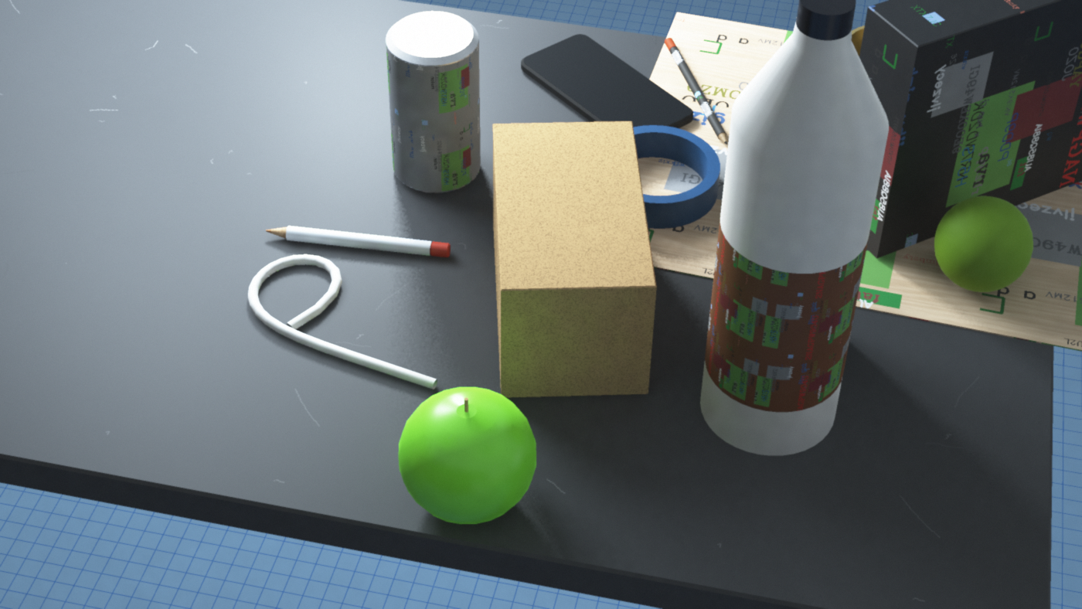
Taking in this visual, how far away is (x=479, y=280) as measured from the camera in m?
1.212

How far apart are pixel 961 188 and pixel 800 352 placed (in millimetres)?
269

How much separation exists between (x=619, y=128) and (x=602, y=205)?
0.084 m

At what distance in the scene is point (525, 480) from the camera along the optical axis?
3.348 feet

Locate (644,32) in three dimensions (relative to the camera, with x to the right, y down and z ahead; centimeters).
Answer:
(18.9, -49.6, 313.1)

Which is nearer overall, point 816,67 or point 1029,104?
point 816,67

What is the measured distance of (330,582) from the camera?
2201 millimetres

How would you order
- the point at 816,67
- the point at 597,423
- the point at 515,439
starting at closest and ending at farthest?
the point at 816,67 → the point at 515,439 → the point at 597,423

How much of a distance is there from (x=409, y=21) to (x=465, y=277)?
0.620 feet

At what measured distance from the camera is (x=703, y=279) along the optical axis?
1216 mm

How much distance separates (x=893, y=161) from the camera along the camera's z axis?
117.5cm

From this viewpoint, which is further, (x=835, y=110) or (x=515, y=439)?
(x=515, y=439)

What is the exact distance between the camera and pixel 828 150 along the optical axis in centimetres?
93.3

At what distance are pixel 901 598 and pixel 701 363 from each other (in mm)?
221

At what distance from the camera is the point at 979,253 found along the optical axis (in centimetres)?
116.4

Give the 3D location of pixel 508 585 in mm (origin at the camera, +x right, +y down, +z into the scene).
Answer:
(-42, 359, 2201)

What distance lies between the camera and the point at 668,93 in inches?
53.67
